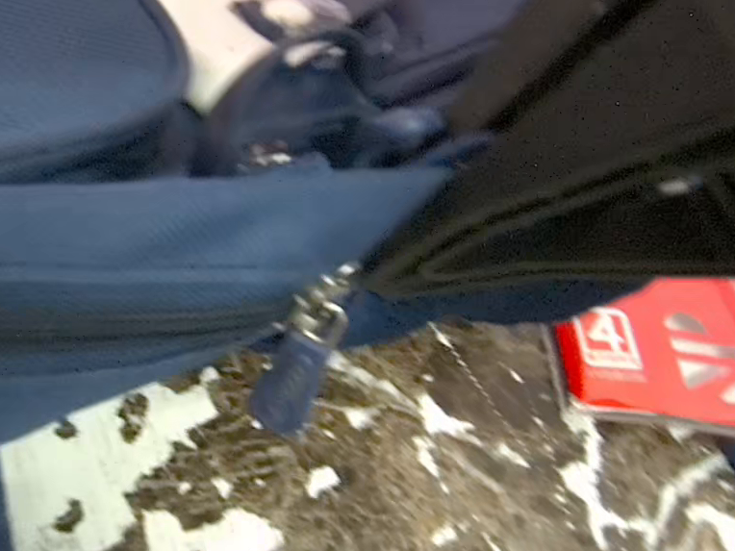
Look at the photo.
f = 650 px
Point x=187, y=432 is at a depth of 18 cm.
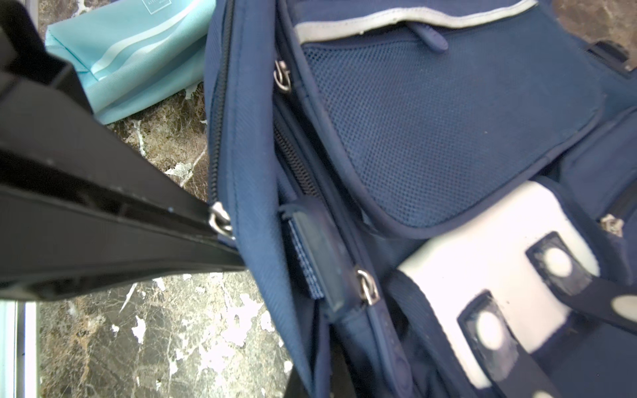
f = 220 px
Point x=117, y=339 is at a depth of 19 cm.
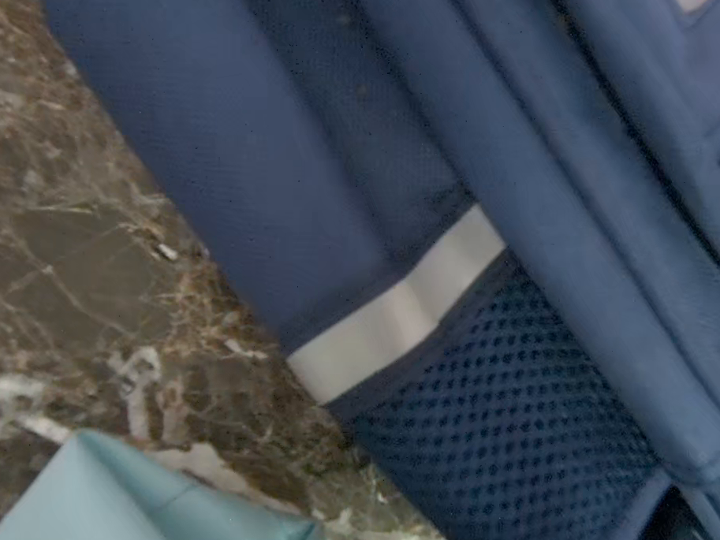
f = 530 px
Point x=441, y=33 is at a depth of 9 cm.
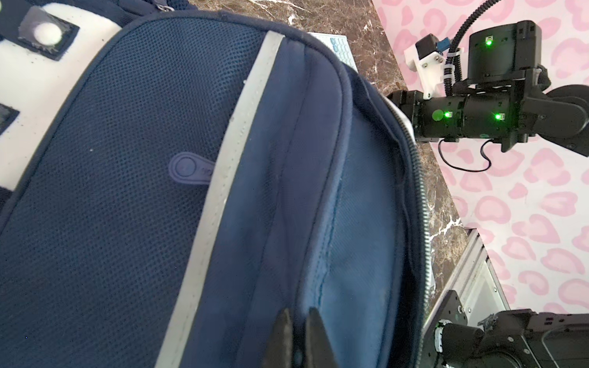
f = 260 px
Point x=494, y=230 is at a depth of 66 cm.
